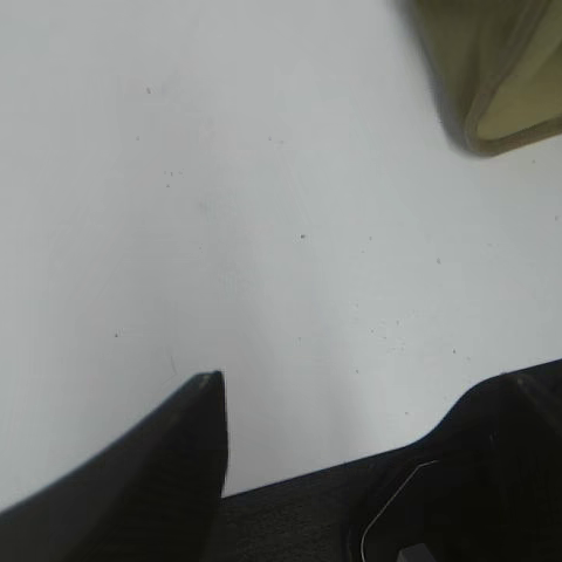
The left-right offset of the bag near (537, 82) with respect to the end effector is 10.2 centimeters to the right.
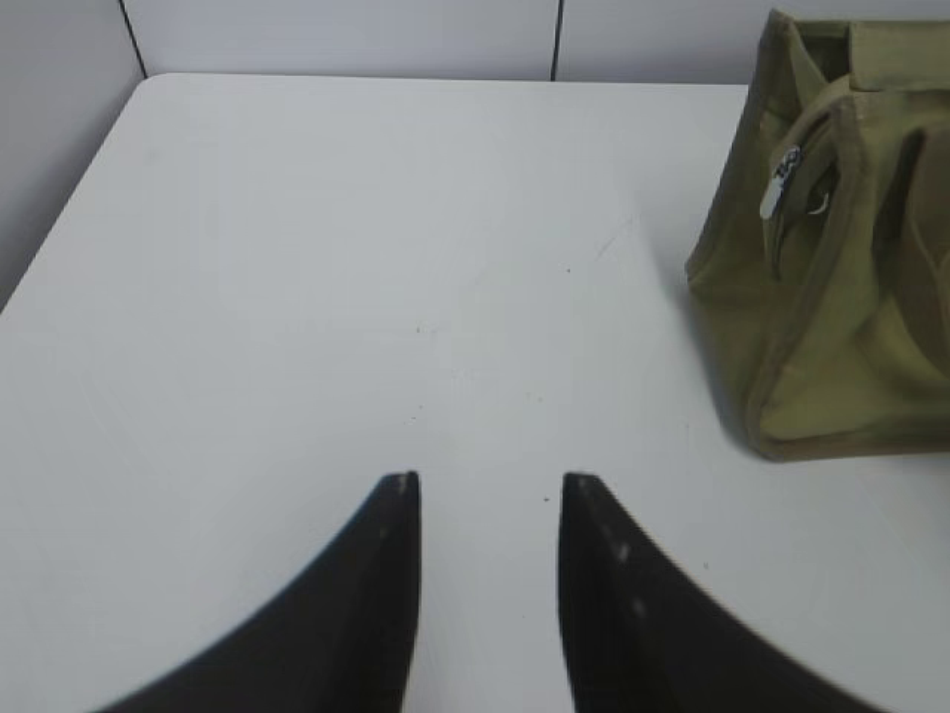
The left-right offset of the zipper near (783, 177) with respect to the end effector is 14.9 centimeters to the right.
